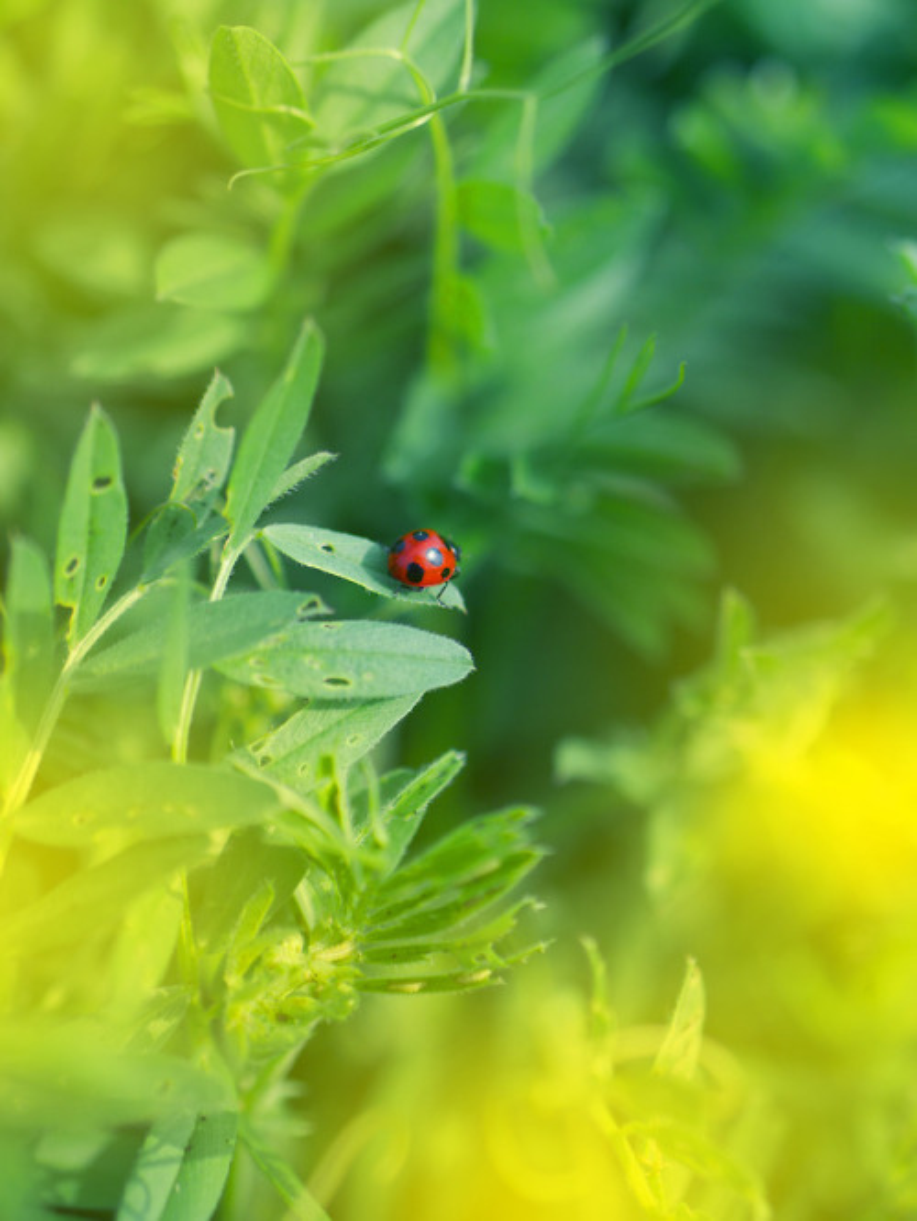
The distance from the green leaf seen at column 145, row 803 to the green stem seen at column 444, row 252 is 2.9 in.
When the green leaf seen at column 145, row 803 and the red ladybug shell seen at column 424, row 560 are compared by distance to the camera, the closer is the green leaf.
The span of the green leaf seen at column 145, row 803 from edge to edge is 0.2 in.
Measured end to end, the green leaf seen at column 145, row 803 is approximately 0.8 in.
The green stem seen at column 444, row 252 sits 7.3 in from the camera.
